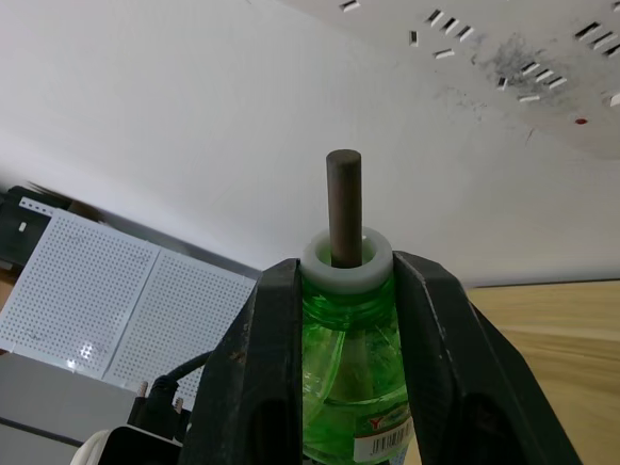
Operator: The point at [173, 443] and the dark wick seen at [341, 206]: distance? Give it in m. Reply in plain English.
Robot: Around 0.14m.
Operator: The dark wick seen at [341, 206] is how far from the camera? Give it in m. Reply in plain English.
Robot: 0.09m or so.
Operator: In this picture, how far from the camera is the point at [393, 12]? Give it in m. Reply in plain English.
Robot: Roughly 0.14m from the viewpoint.
